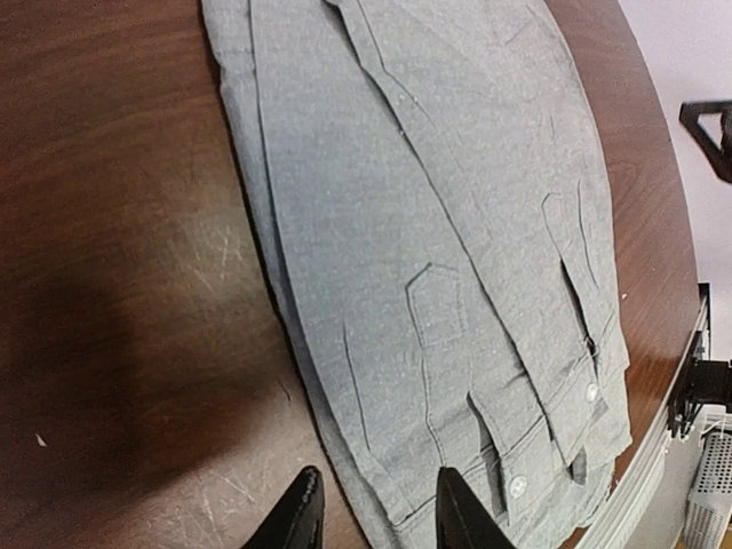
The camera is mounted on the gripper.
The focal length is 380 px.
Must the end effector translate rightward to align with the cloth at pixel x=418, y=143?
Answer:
Yes.
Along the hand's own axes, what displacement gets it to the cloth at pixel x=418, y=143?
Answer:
Right 1.5 cm, up 7.8 cm, forward 9.8 cm.
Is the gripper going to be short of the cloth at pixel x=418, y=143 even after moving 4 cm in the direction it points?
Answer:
Yes.
